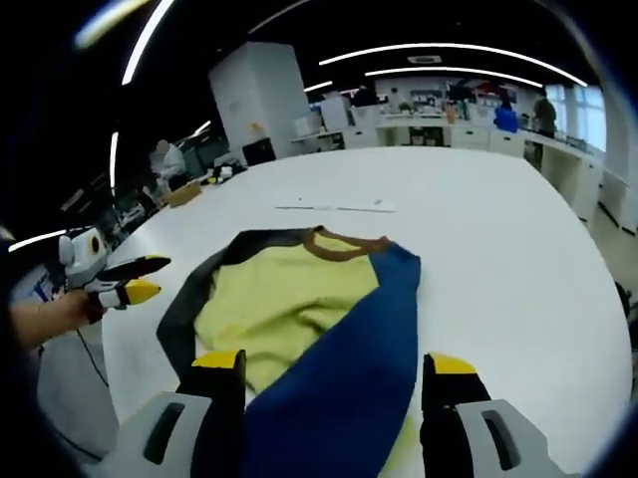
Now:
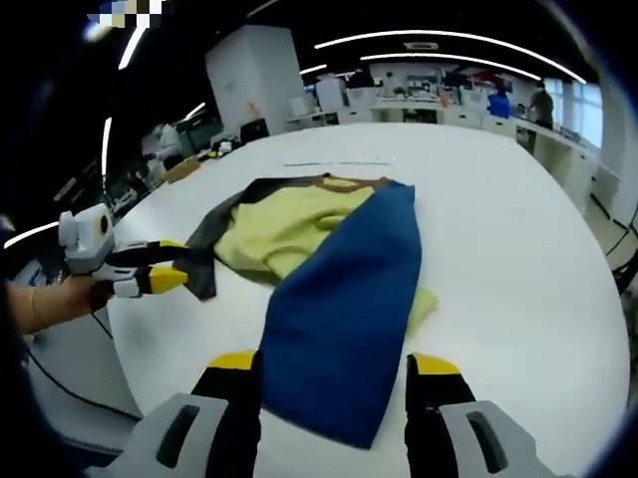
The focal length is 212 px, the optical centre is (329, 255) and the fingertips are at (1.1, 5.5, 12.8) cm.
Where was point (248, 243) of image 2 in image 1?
[222, 334]
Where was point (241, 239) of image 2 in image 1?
[216, 326]
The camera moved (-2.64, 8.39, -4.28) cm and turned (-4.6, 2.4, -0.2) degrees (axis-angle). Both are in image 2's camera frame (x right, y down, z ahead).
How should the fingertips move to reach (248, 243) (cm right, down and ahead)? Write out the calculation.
Match in image 1: (222, 334)
Lens distortion: too large to triangulate
Estimated depth ~ 23.6 cm
Right of the camera ~ -9.5 cm
Down from the camera ~ -1.4 cm
Offset = (right, down, depth) - fingertips = (-9.5, -1.4, 23.6) - (1.1, 5.5, 12.8) = (-10.6, -6.9, 10.8) cm
Between the fingers? no
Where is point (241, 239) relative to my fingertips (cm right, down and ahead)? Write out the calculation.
Match in image 1: (216, 326)
Lens distortion: too large to triangulate
Estimated depth ~ 24.8 cm
Right of the camera ~ -10.9 cm
Down from the camera ~ -2.0 cm
Offset = (right, down, depth) - fingertips = (-10.9, -2.0, 24.8) - (1.1, 5.5, 12.8) = (-12.0, -7.5, 12.0) cm
Between the fingers? no
